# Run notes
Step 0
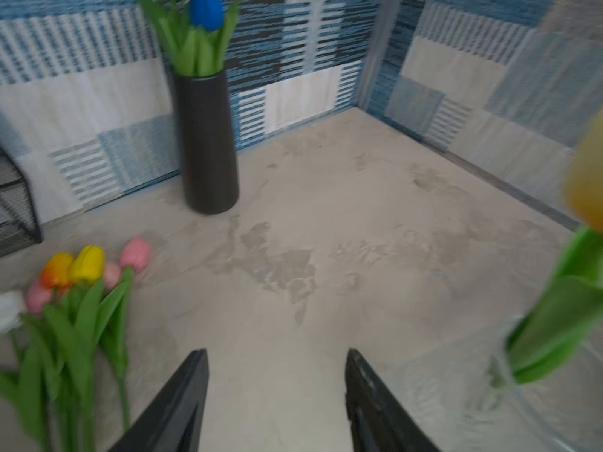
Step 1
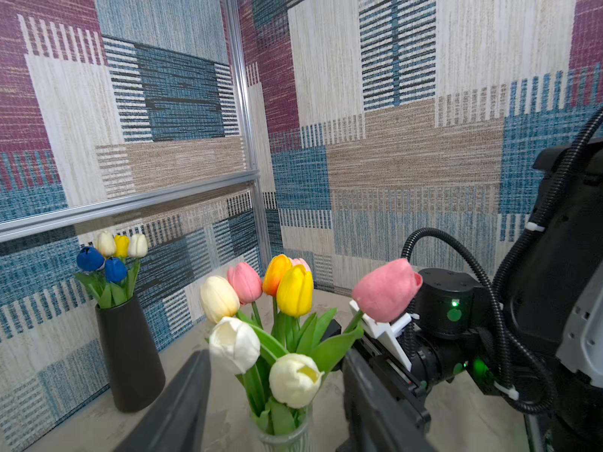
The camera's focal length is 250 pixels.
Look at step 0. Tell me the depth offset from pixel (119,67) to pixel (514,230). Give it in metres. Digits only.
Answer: 0.187
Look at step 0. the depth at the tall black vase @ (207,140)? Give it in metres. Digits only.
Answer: 0.335
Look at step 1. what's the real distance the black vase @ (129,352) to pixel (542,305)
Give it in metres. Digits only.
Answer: 0.631
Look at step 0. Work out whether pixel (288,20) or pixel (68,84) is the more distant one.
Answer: pixel (288,20)
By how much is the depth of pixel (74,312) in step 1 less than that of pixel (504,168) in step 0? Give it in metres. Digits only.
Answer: 0.132
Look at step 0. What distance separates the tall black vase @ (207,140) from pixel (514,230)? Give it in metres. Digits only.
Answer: 0.574
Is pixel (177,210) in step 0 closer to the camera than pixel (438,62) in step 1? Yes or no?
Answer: yes
